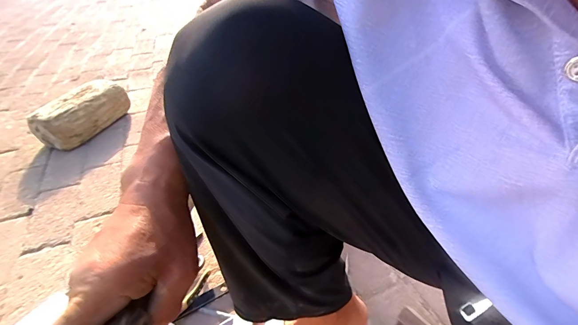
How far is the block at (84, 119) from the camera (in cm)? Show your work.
Endpoints: (36, 137), (124, 89)
Physical size ≈ 32.5 cm
Size in the image = √((124 - 36)² + (137 - 89)²) = 100 px
Focal length ≈ 320 px
Depth = focal length · physical size / size in the image = 320 · 32.5 / 100 = 104.0 cm
